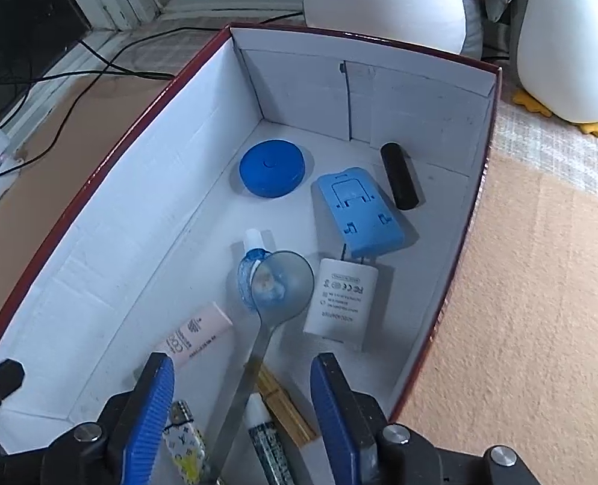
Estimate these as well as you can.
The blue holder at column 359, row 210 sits 244 mm from the camera.
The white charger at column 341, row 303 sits 207 mm from the camera.
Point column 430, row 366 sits 205 mm from the camera.
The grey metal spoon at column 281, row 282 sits 212 mm from the camera.
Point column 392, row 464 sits 68 mm from the camera.
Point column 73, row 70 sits 450 mm from the camera.
